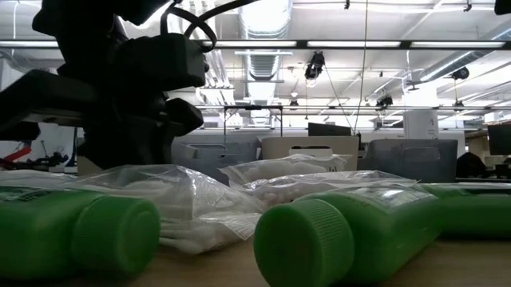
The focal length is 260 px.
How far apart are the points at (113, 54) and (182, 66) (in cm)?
5.6
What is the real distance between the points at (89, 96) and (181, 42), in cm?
7.7
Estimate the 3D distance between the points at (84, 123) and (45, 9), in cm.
11.9
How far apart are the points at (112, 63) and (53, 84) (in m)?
0.069
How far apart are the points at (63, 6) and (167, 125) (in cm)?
12.5
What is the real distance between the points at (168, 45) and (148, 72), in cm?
2.6
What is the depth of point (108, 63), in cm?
20.1
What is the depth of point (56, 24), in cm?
21.5
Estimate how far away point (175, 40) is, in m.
0.194
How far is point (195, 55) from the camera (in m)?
0.214
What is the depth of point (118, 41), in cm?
21.8
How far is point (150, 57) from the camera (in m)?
0.197
